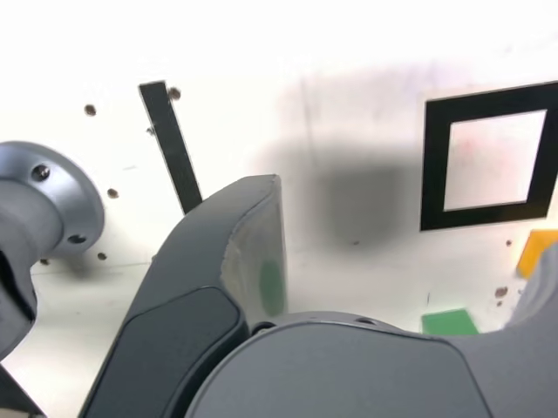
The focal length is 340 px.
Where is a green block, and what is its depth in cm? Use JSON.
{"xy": [450, 322], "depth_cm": 31.6}
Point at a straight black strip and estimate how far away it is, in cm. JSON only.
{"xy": [158, 104], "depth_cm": 23.7}
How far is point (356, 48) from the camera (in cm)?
21.3
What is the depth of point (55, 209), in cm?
26.0
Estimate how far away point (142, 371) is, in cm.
6.1
